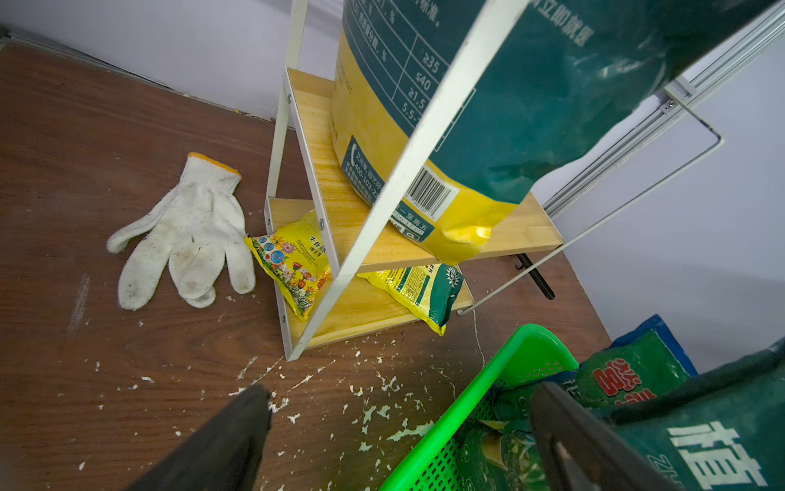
<question>If a grasp were aimed at the exact centre of this view, on which side of the white cotton work glove would the gripper close, left or right?</question>
<answer>right</answer>
<question>In the picture, is moving to the white cotton work glove from the centre a move away from or towards the right edge?</question>
<answer>away from</answer>
